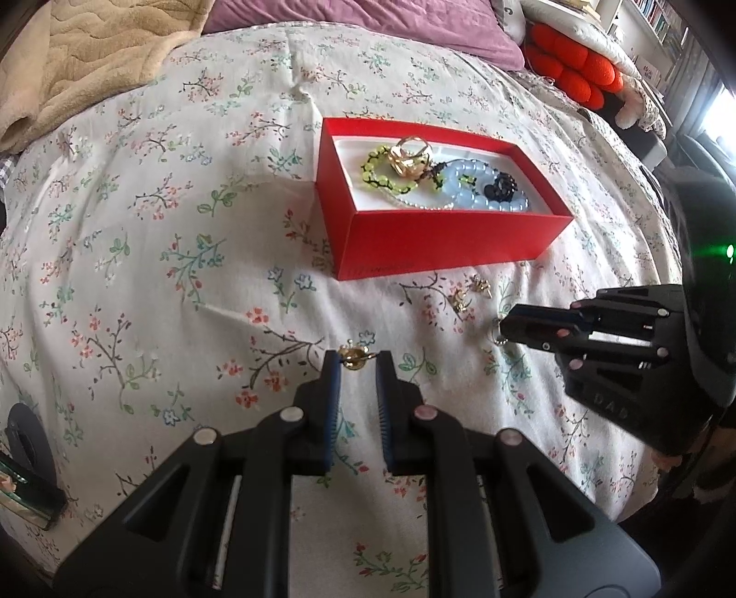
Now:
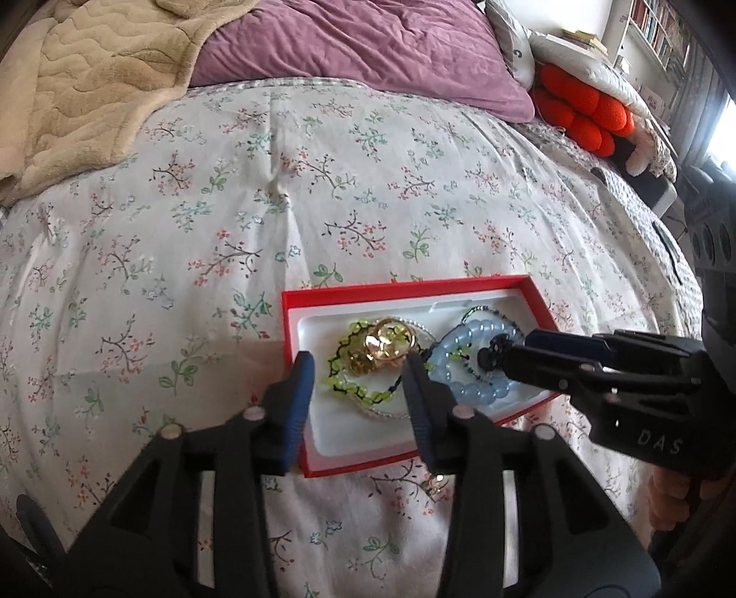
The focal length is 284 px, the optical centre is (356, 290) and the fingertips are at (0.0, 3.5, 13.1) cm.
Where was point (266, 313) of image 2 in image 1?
[297, 163]
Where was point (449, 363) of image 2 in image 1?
[460, 184]
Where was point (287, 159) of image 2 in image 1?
[307, 71]
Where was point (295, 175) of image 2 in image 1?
[314, 82]
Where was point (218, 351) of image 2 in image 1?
[257, 181]
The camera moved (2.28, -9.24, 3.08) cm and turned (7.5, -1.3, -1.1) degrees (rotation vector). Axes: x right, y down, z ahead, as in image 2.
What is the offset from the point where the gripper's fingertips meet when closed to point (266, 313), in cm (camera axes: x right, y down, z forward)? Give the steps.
Same point in image 1: (297, 163)
Lens distortion: too large to triangulate
Depth ≈ 19.1 cm
Right of the camera ≈ -6.3 cm
Down from the camera ≈ 1.7 cm
Offset = (right, down, depth) - fingertips = (-6.3, 1.7, 19.1) - (0.0, 3.5, 13.1) = (-6.3, -1.8, 6.0) cm
Between the fingers? no
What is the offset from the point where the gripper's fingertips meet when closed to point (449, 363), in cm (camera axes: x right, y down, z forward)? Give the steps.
Same point in image 1: (460, 184)
Lens distortion: too large to triangulate
Depth ≈ 15.5 cm
Right of the camera ≈ 5.4 cm
Down from the camera ≈ 4.3 cm
Offset = (right, down, depth) - fingertips = (5.4, 4.3, 15.5) - (0.0, 3.5, 13.1) = (5.4, 0.8, 2.4) cm
Between the fingers? no
